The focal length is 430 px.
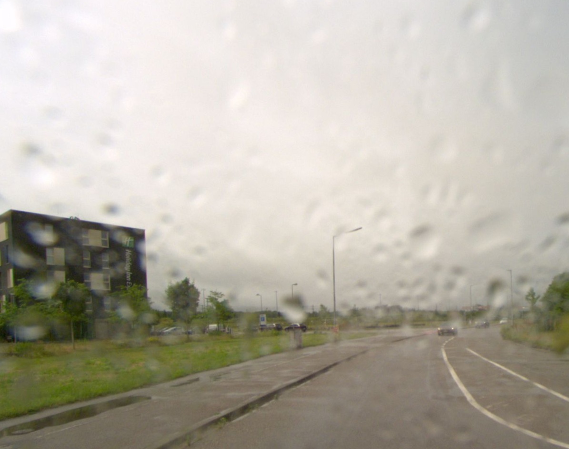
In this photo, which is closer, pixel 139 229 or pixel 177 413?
pixel 177 413

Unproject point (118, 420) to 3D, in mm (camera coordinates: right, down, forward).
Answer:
(-2812, 3419, 7873)

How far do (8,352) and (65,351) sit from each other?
2663 millimetres

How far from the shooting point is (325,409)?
25.8 ft

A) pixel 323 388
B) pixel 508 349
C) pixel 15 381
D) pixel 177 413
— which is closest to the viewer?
pixel 177 413

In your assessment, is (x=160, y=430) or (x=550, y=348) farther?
(x=550, y=348)

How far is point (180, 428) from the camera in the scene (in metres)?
6.79

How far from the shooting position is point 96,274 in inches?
2658

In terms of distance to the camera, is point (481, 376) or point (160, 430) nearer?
point (160, 430)

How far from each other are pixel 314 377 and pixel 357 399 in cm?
362

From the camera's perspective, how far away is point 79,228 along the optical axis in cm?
6757

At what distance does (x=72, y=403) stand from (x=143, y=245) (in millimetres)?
65023

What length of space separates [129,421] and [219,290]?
47186 mm

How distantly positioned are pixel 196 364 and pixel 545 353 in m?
16.3

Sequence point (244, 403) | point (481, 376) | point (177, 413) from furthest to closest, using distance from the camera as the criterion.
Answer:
point (481, 376), point (244, 403), point (177, 413)

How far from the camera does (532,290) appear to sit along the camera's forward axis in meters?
50.1

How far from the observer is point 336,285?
112ft

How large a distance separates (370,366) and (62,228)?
59.8m

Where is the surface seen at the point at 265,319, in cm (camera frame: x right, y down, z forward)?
(-243, 1394, 6501)

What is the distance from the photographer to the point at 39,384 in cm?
1364

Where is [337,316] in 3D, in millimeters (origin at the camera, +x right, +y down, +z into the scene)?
(4196, 7034, 33691)

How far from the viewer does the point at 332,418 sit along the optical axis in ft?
23.3

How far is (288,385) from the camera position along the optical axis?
11.0 meters
